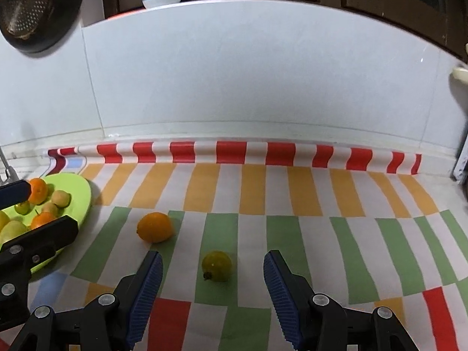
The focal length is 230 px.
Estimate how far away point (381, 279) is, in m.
0.178
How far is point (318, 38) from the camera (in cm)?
24.0
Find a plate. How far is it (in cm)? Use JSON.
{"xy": [73, 184], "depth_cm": 31.5}
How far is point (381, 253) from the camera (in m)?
0.203
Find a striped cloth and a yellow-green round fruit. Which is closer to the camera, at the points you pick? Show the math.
Striped cloth: at (352, 221), depth ≈ 24.5 cm
Yellow-green round fruit: at (217, 265), depth ≈ 19.2 cm
Comparison: 19.2 < 24.5
Closer: yellow-green round fruit
